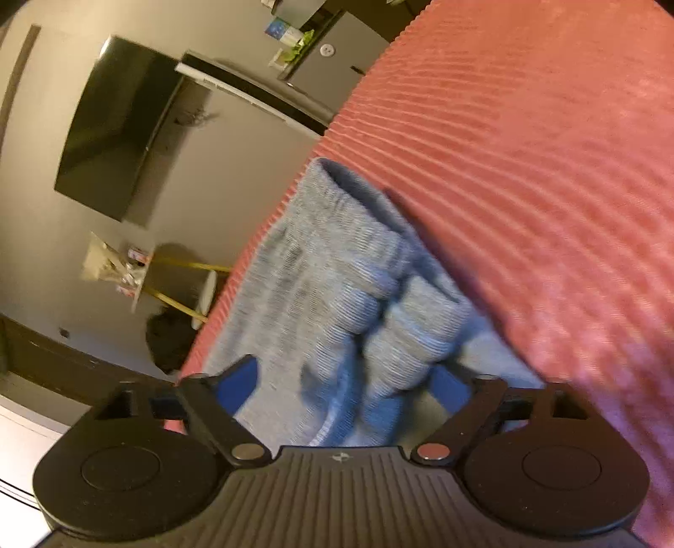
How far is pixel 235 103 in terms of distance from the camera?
154.2 cm

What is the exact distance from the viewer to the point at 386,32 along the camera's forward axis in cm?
108.8

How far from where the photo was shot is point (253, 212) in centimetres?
201.3

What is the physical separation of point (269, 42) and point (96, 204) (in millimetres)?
1484

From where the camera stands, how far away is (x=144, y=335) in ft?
7.608

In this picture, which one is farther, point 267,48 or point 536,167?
point 267,48

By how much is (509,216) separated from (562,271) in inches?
1.99

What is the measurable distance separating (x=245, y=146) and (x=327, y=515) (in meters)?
2.013

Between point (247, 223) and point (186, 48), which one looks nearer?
point (186, 48)

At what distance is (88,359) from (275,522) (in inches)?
134.63

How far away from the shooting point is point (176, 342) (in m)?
2.038

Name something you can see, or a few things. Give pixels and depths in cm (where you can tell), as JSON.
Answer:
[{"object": "dark wall-mounted screen", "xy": [113, 127], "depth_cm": 130.6}, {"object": "ribbed hems", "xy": [337, 198]}]

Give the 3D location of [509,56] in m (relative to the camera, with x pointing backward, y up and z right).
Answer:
(-0.202, 0.219, 0.157)

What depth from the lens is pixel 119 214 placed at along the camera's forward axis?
164.5 centimetres

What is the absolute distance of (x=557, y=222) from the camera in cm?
14.0

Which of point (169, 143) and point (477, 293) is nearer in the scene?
point (477, 293)

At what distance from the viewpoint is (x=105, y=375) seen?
2.392 m

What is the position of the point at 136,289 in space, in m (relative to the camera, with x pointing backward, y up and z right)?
(-1.737, -0.001, -1.364)
